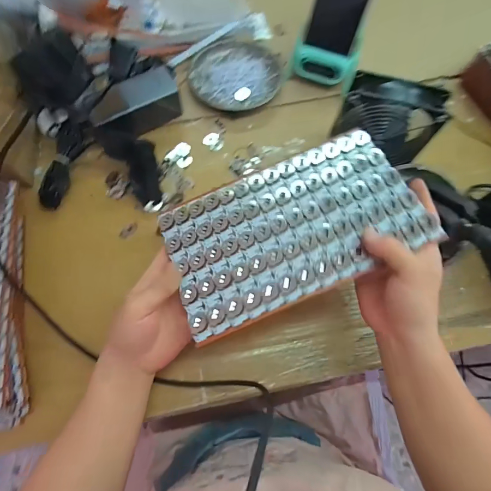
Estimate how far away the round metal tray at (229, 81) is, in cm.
50.1
